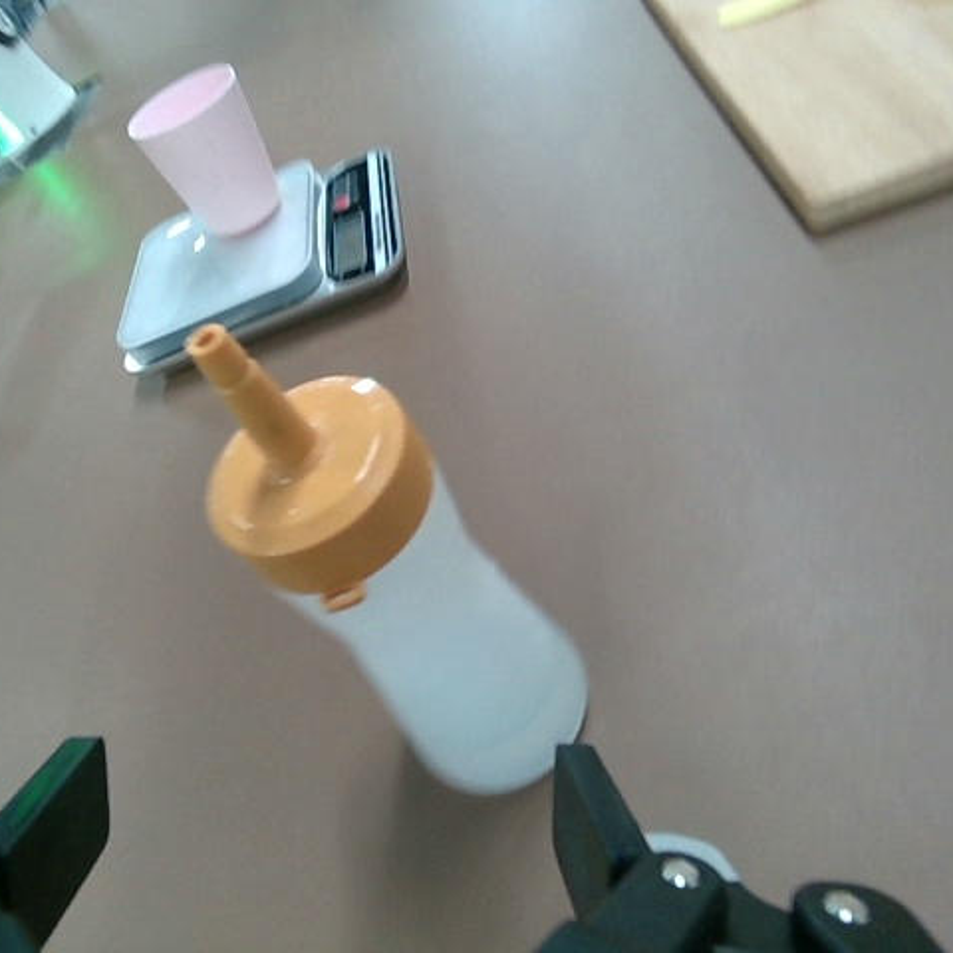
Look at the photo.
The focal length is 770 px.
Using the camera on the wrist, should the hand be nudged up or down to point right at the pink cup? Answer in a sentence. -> In the gripper's camera frame, the direction toward the pink cup is up.
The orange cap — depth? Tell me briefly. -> The orange cap sits 16.7 cm from the camera.
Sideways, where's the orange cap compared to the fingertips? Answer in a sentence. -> The side offset from the fingertips to the orange cap works out to 0.4 cm to the left.
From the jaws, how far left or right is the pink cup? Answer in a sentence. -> In the left-right direction, the pink cup is displaced from the claw by 10.0 cm to the left.
